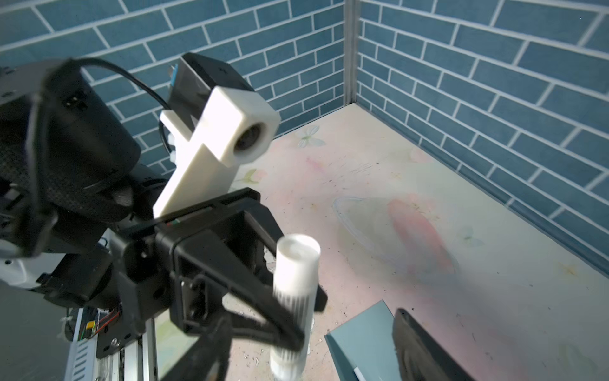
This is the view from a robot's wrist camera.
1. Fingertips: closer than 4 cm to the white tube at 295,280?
yes
